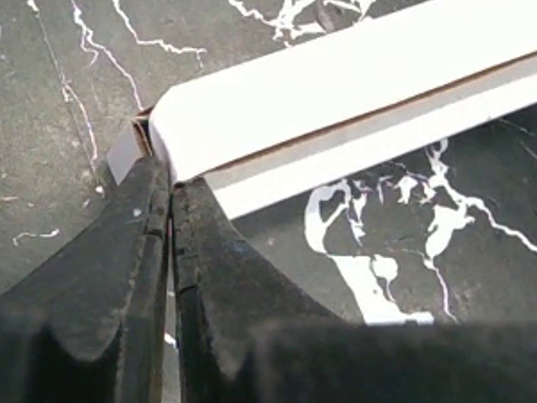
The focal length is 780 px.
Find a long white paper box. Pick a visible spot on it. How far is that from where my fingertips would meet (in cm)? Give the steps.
Where the fingertips would meet: at (168, 184), depth: about 14.9 cm
Long white paper box: at (287, 120), depth: about 14.2 cm
Forward = object depth - fingertip depth = 14.2 - 14.9 = -0.7 cm
Right of the fingertips: about 2.2 cm
Down from the fingertips: about -1.2 cm
Straight-line distance = sqrt(forward^2 + right^2 + down^2) = sqrt((-0.7)^2 + 2.2^2 + (-1.2)^2) = 2.6 cm
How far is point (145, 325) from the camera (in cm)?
9.0
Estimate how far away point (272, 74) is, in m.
0.147
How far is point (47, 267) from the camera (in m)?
0.096
